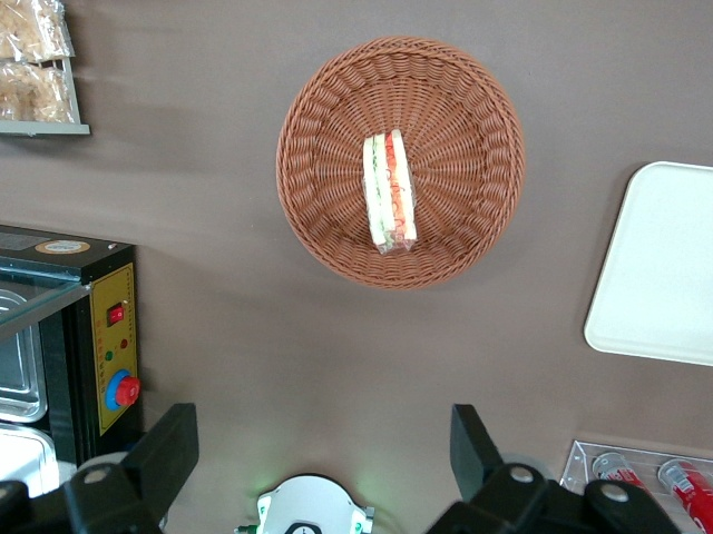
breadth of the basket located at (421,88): 29cm
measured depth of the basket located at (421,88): 52cm
